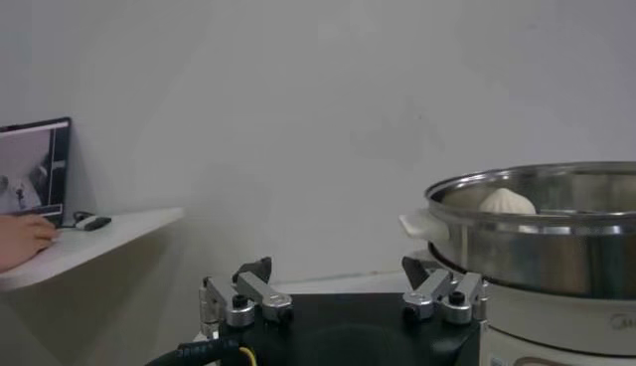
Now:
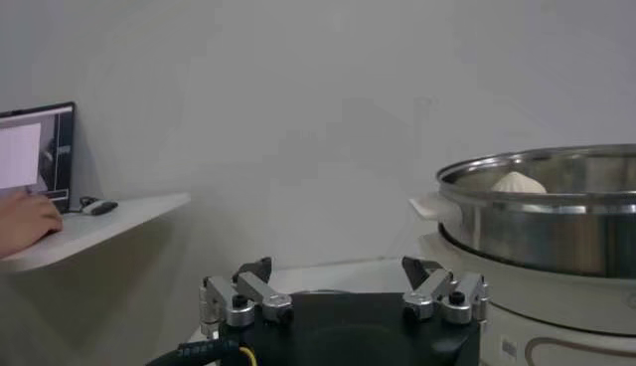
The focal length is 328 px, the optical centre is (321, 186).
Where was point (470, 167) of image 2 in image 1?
[459, 184]
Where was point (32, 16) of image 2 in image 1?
[30, 33]
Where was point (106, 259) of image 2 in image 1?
[100, 273]
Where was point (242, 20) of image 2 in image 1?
[238, 38]
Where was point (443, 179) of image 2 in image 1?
[432, 197]
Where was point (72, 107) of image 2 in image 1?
[67, 123]
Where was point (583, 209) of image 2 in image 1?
[567, 230]
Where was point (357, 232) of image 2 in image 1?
[350, 246]
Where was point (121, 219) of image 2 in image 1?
[115, 234]
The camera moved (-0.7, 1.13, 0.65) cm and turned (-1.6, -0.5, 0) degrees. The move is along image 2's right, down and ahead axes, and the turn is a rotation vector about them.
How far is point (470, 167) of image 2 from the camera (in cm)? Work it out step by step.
Match in image 1: (459, 184)
Lens distortion: small
Corrected for the turn = (459, 184) rotated by (1.6, 0.5, 0) degrees = (462, 175)
Shift in x = 462 - 470 = -8 px, too small to triangulate
Estimated depth ≈ 50.3 cm
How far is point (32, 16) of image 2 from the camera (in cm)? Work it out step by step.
Match in image 1: (30, 33)
Lens distortion: small
Corrected for the turn = (30, 33) rotated by (1.6, 0.5, 0) degrees = (31, 23)
Shift in y = 23 - 16 = 7 px, too small to triangulate
Estimated depth ≈ 67.2 cm
